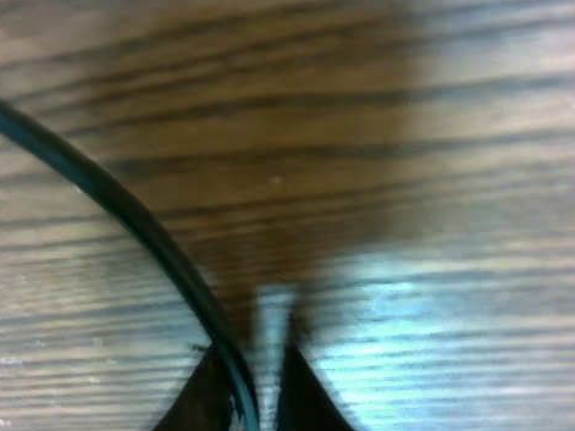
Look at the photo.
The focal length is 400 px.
Operator: Give the depth of the spot at x=341, y=31 relative to the camera. In mm, please. Number only.
Robot: 67
Operator: Give the depth of the spot at x=142, y=134 relative to the camera. In mm, please. Number only.
Robot: 74
Operator: Give the depth of the spot at x=438, y=271 relative to the camera. In mm, please. Number only.
Robot: 86
Operator: Give the depth of the spot at x=399, y=155 relative to the camera. In mm, please. Number only.
Robot: 76
Operator: Give the depth of the spot at x=538, y=45 relative to the camera. In mm, please. Number only.
Robot: 68
